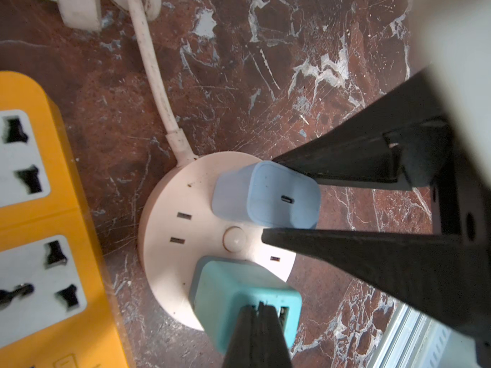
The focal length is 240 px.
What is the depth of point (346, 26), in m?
0.239
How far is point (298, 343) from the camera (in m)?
0.208
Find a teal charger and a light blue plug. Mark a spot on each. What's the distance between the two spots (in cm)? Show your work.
Teal charger: pixel (232, 284), depth: about 9.9 cm
Light blue plug: pixel (265, 195), depth: about 10.7 cm
Offset in the image plane: about 3.7 cm
Depth offset = 10.7 - 9.9 = 0.8 cm
Total distance = sqrt(offset in the image plane^2 + depth offset^2) = sqrt(3.7^2 + 0.8^2) = 3.8 cm
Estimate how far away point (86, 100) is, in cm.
13.1
